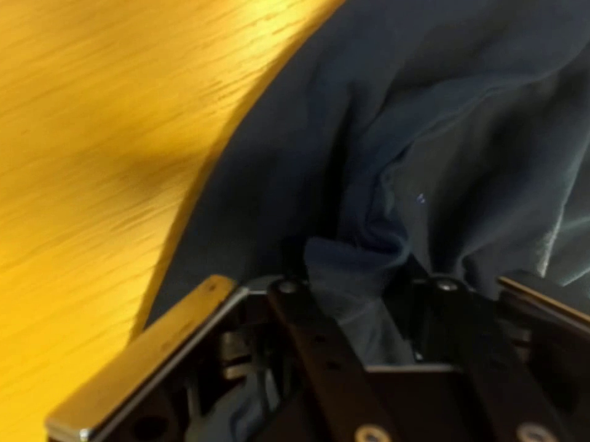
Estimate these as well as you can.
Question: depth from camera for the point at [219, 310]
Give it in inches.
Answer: Around 4.6 inches.

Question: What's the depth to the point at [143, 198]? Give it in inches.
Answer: Around 6.3 inches.

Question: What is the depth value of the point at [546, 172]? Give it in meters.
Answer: Around 0.186 meters.

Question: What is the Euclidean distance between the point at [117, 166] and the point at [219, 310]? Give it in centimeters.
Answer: Around 7.0 centimeters.

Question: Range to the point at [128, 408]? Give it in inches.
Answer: Around 3.3 inches.

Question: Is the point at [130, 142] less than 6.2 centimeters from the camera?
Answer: No.

